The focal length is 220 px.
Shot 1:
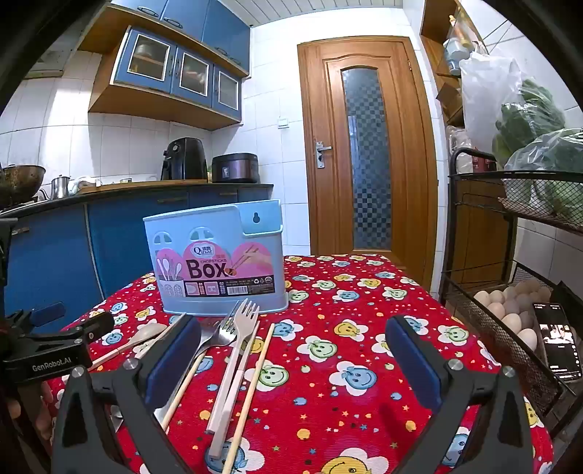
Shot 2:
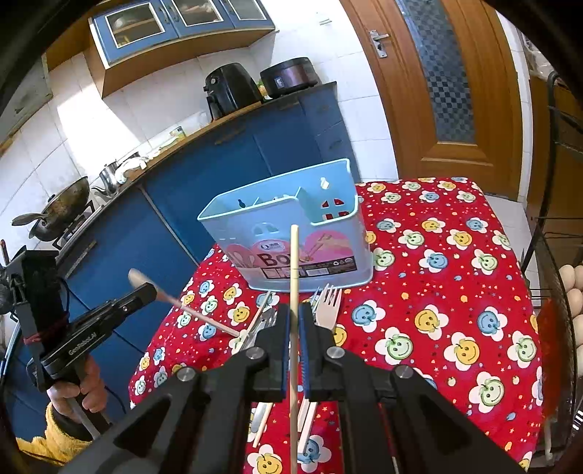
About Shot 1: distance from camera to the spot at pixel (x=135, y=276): 638mm
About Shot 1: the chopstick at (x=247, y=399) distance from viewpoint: 145mm
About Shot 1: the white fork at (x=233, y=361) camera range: 178mm
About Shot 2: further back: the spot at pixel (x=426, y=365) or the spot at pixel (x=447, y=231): The spot at pixel (x=447, y=231)
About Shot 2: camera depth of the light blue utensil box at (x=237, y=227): 248mm
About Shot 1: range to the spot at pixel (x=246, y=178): 1347mm
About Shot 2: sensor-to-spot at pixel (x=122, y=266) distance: 535mm
